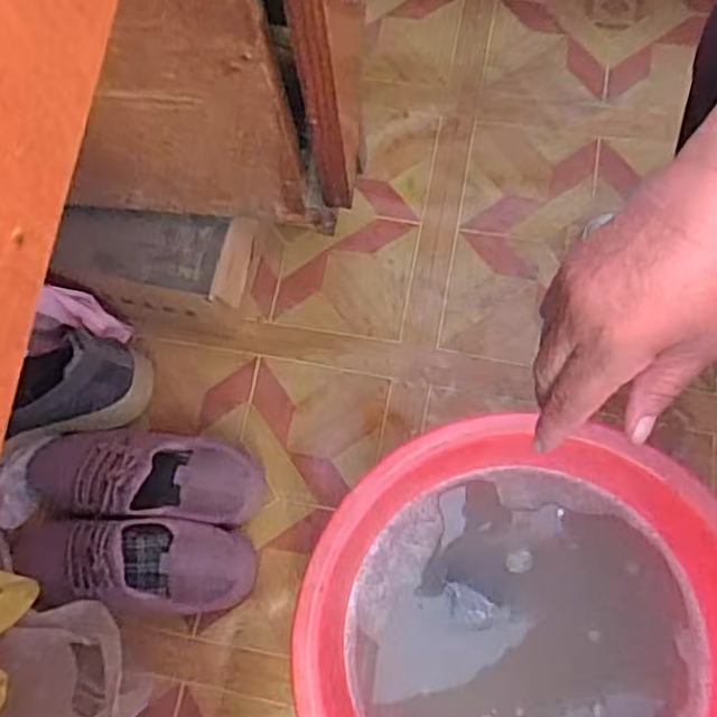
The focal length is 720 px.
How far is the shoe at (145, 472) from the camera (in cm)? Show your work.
Edges: (27, 467), (264, 483)
Physical span across the line of sight: about 23.8 cm
Span in pixels = sqrt((264 - 27)^2 + (483 - 467)^2) = 238 px
Distance = focal length * physical span / span in pixels = 720 * 23.8 / 238 = 72.0 cm
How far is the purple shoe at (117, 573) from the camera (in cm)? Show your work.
Edges: (12, 565), (257, 565)
Physical span across the line of sight: about 23.5 cm
Span in pixels = 257 - 12 = 245 px
Distance = focal length * physical span / span in pixels = 720 * 23.5 / 245 = 69.1 cm
